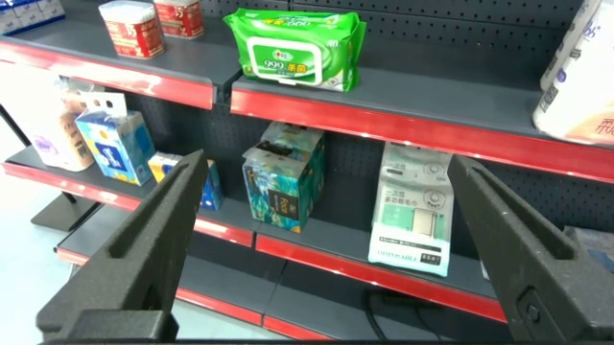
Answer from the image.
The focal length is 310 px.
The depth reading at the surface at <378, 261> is 69.2 centimeters.
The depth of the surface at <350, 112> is 46.6 centimeters.
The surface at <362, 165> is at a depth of 88.4 centimeters.
